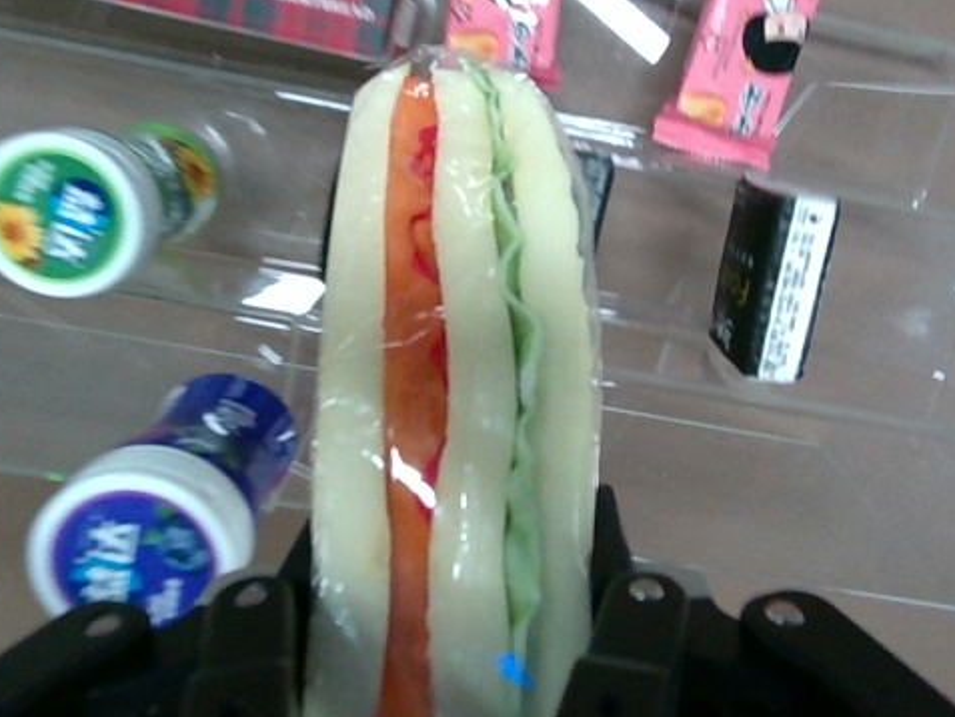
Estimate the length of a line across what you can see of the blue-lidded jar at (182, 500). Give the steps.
Physical size ≈ 9.3 cm
Edge pixels: (46, 614), (289, 413)
Apparent size = sqrt((289 - 46)^2 + (614 - 413)^2) = 315 px
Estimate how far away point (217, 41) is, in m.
0.387
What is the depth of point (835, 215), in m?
0.288
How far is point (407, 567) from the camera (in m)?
0.121
